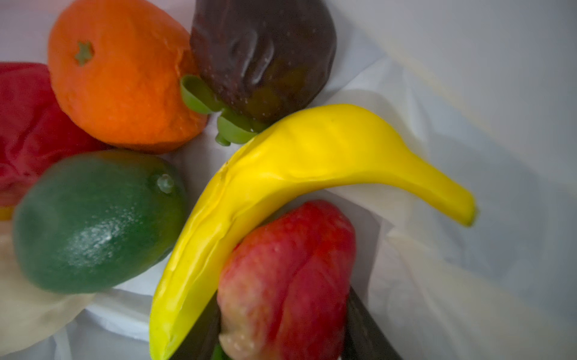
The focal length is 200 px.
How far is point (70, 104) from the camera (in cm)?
9.2
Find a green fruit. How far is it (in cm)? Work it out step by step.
Pixel: (101, 215)
Opposite edges: (83, 153), (116, 284)
Size in pixels = sqrt((116 - 83)^2 + (284 - 153)^2) = 135 px
True size: about 5.7 cm
Depth = focal length * true size / size in pixels = 200 * 5.7 / 135 = 8.4 cm
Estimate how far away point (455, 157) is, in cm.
9.6
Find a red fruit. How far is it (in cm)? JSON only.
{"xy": [283, 285], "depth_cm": 6.7}
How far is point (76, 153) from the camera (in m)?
0.112
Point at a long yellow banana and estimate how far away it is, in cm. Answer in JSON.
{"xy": [333, 145], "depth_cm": 7.9}
